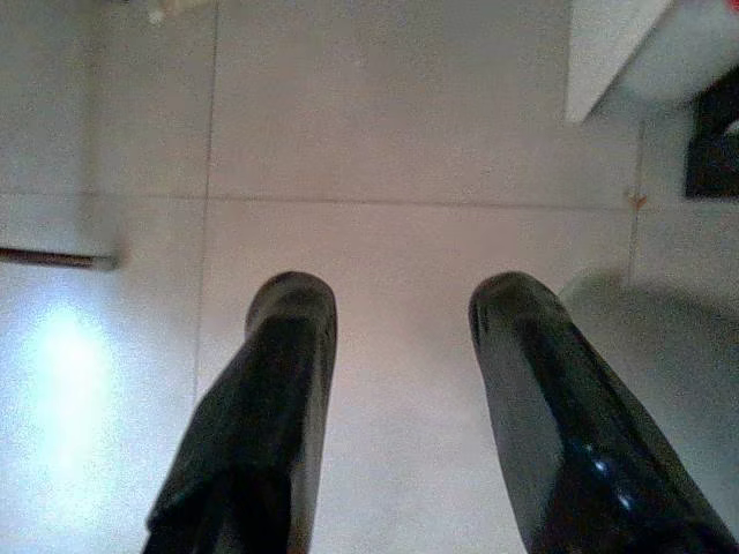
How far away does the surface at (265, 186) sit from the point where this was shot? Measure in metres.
Approximately 0.659 m.

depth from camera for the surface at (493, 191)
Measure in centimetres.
Roughly 59.3 cm.

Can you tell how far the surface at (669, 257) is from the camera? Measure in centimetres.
Depth: 54.7 cm.

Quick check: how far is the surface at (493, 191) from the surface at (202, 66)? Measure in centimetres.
approx 45.8 cm

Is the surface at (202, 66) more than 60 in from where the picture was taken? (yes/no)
no

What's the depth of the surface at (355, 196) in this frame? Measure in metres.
0.630 m from the camera.

